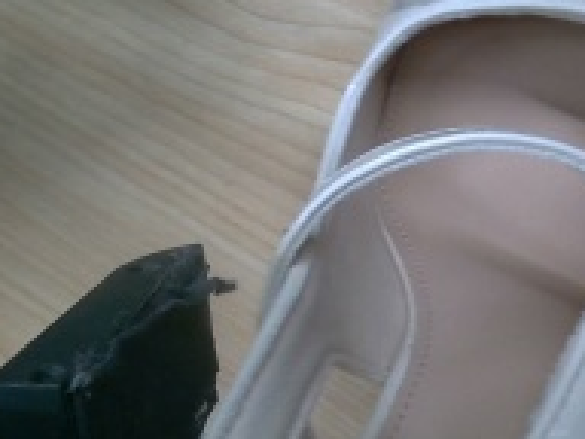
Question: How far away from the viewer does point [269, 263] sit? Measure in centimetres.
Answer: About 18.1 cm

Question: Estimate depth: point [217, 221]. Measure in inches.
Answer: About 7.6 in

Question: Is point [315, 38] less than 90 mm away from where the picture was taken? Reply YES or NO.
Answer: NO

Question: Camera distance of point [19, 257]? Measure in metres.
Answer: About 0.218 m

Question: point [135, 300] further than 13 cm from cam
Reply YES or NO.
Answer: NO

